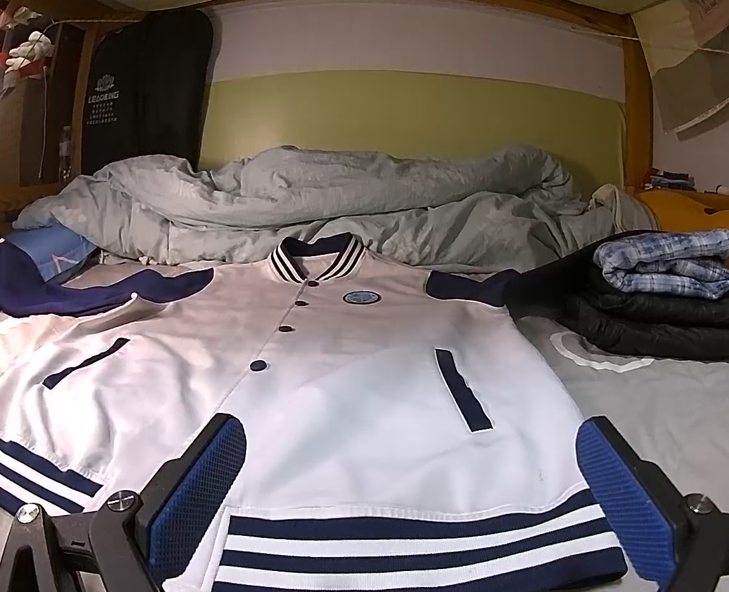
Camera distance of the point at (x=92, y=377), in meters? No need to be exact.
0.32 meters

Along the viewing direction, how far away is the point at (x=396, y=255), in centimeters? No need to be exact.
80 centimeters

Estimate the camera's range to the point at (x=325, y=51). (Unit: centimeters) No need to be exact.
107 centimeters

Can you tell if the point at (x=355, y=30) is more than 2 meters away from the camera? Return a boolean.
false

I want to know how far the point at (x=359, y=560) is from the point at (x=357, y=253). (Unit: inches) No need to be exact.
26 inches

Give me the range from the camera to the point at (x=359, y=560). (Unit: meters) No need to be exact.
0.16 meters

